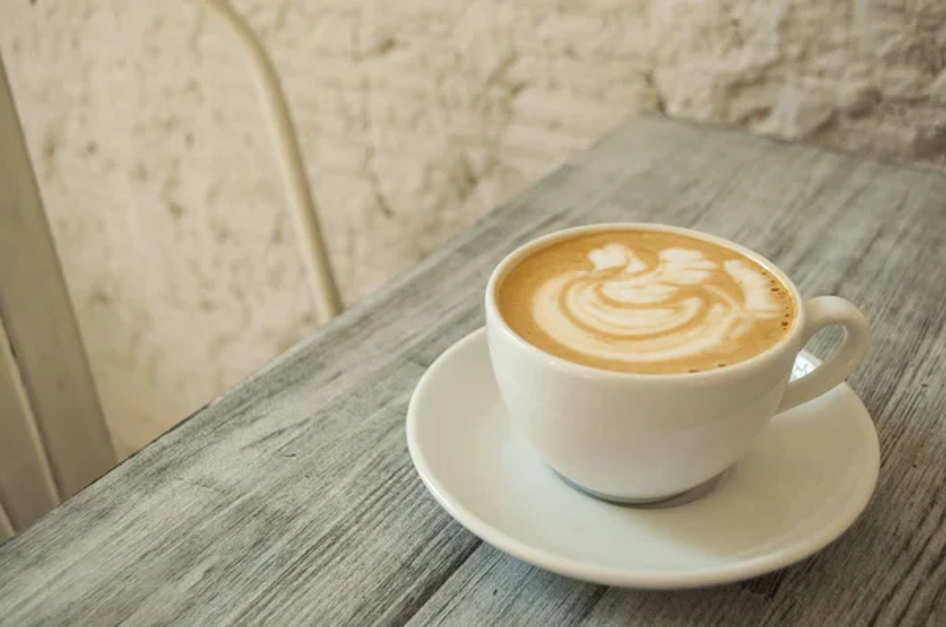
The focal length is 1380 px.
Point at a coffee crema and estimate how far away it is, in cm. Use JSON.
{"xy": [647, 303], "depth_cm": 45.9}
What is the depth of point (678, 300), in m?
0.459
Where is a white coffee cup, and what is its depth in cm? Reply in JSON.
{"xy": [659, 408], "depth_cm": 41.2}
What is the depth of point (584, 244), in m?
0.496
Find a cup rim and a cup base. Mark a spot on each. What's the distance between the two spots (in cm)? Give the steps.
Cup rim: at (618, 374), depth ≈ 41.3 cm
Cup base: at (650, 501), depth ≈ 44.2 cm
Offset across the image ≈ 4.4 cm
Depth offset = 44.2 − 41.3 = 2.9 cm
Distance = √(offset across the image² + depth offset²) = √(4.4² + 2.9²) = 5.3 cm
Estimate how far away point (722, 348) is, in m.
0.434
